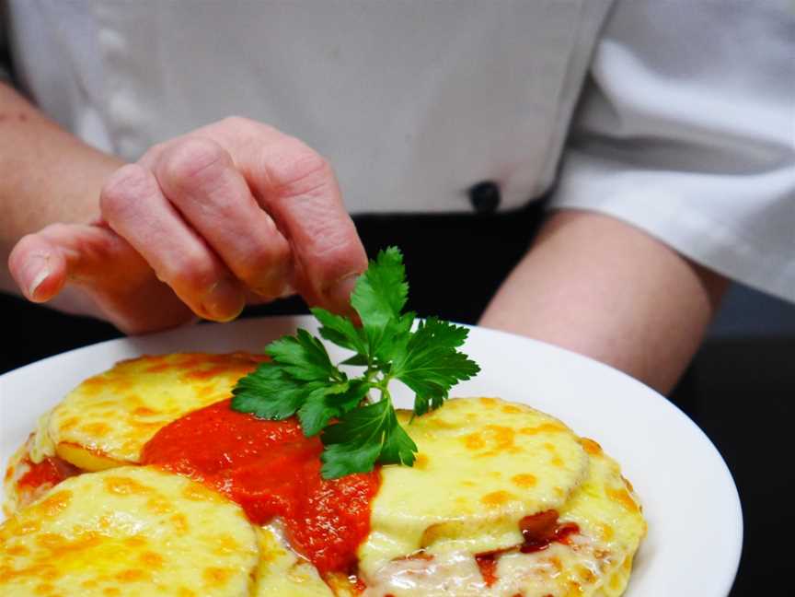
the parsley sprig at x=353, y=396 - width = 0.055 m
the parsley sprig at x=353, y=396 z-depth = 0.413 m
